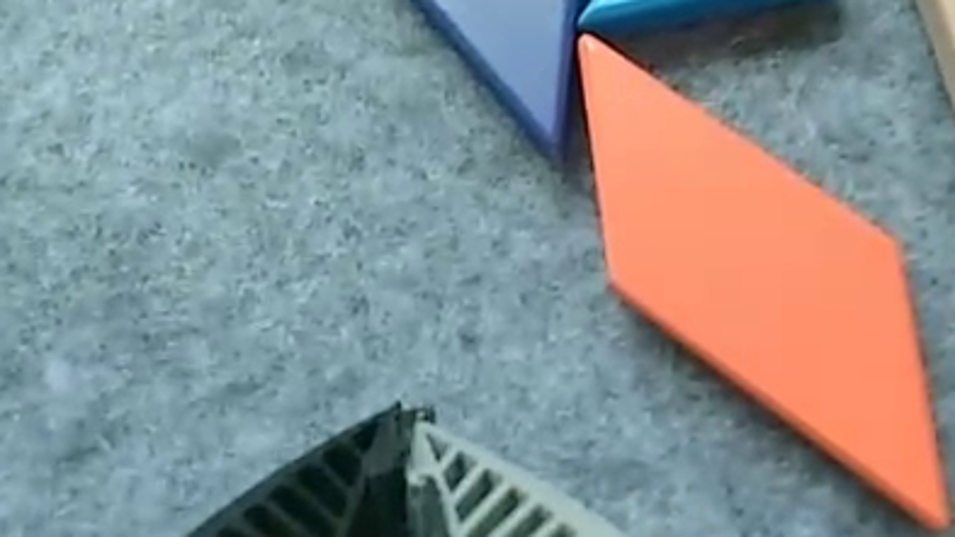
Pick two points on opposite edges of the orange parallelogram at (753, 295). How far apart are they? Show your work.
Actual size: about 2.5 cm
Opposite edges: (706, 360), (829, 194)
Size in the image = sqrt((829 - 706)^2 + (360 - 194)^2) = 207 px
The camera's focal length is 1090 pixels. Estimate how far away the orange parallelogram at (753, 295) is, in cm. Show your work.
Depth = focal length * actual size / size in the image = 1090 * 2.5 / 207 = 13.2 cm
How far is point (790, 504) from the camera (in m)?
0.138
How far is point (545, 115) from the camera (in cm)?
14.4
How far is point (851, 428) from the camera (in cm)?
13.0
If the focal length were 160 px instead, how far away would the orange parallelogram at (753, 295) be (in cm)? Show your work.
Depth = focal length * actual size / size in the image = 160 * 2.5 / 207 = 1.9 cm
